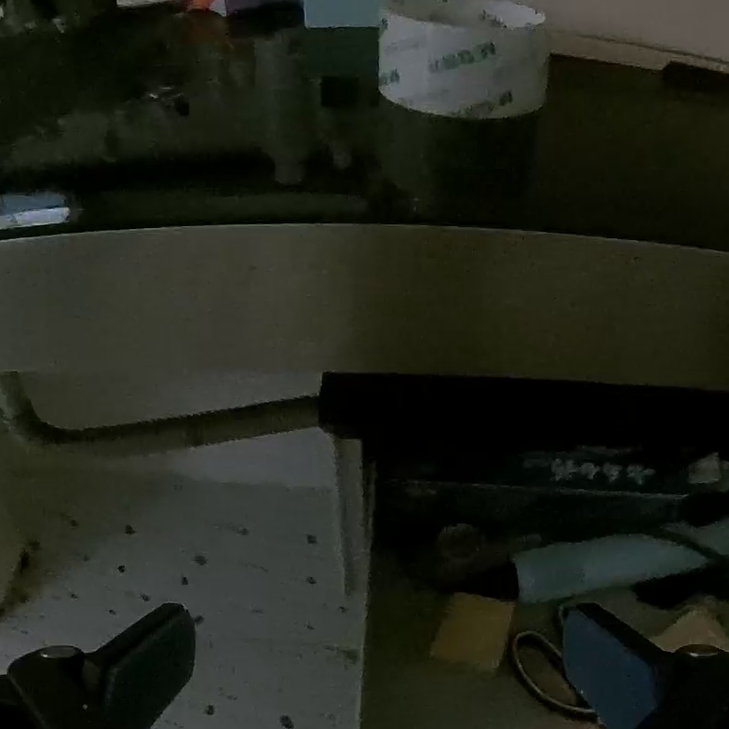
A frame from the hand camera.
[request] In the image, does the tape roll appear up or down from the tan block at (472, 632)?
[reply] up
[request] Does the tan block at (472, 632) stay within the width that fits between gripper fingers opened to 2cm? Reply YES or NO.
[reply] NO
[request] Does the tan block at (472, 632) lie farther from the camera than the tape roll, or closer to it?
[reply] farther
